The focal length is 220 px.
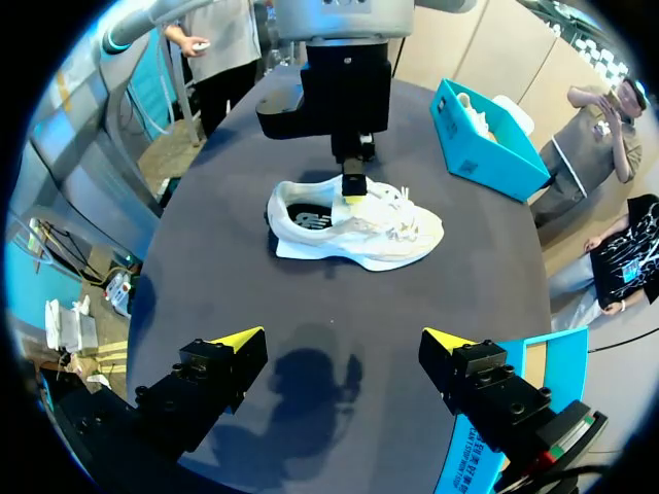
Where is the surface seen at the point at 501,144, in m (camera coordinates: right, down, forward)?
(0.594, -0.409, 0.578)

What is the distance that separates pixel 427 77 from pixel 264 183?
202.0cm

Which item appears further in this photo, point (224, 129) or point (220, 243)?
point (224, 129)

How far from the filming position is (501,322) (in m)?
0.345

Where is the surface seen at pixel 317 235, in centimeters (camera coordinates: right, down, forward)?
(-3.4, -2.3, 28.0)

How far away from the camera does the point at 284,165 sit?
1.389 ft

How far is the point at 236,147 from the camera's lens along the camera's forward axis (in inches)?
17.11

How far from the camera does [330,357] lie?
11.72 inches

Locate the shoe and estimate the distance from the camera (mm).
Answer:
(355,220), 264 mm

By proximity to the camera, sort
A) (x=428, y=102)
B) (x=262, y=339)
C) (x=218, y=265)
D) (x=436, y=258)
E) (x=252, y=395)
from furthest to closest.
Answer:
(x=428, y=102) → (x=436, y=258) → (x=218, y=265) → (x=252, y=395) → (x=262, y=339)

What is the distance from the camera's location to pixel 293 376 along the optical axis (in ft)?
0.919

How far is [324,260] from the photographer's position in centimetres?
35.5

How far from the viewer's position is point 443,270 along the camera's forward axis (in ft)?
1.227

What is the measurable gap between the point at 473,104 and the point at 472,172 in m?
0.377

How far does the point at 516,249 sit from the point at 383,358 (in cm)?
42.8

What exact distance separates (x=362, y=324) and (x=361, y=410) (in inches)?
5.55

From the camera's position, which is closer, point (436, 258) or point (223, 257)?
point (223, 257)

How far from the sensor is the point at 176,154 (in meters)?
1.361
